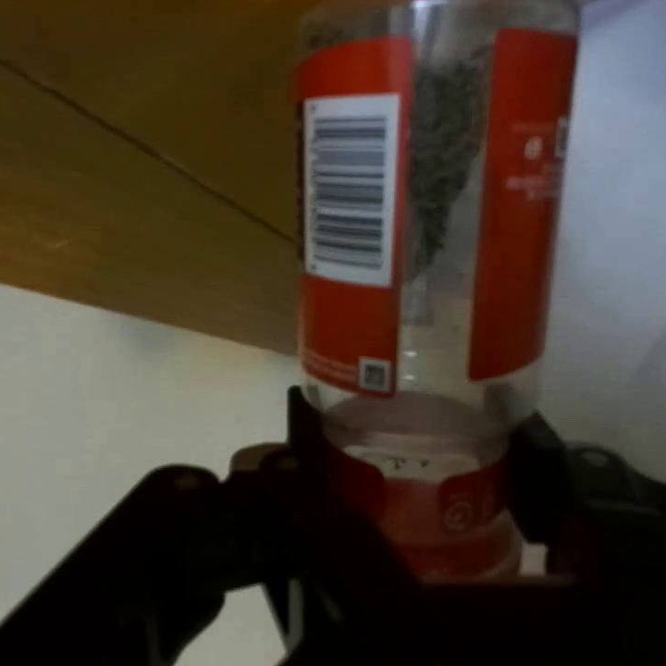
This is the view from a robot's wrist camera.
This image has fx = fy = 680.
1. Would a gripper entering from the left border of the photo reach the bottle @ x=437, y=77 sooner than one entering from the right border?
no
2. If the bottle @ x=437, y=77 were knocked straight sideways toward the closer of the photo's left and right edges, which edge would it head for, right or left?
right
